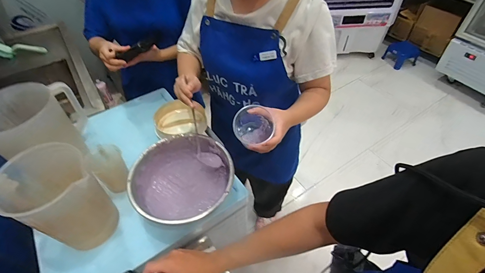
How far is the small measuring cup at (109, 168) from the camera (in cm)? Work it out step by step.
Edges: (99, 144), (119, 192)
Physical size: about 15.0 cm
Size in pixels = sqrt((119 - 99)^2 + (192 - 144)^2) = 52 px
Focal length: about 260 px
Distance from the camera = focal length * physical size / size in pixels = 260 * 15.0 / 52 = 75.0 cm
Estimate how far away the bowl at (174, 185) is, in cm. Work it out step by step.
Edges: (127, 179), (233, 179)
Physical size: about 29.4 cm
Size in pixels = 233 - 127 = 106 px
Distance from the camera = focal length * physical size / size in pixels = 260 * 29.4 / 106 = 72.1 cm
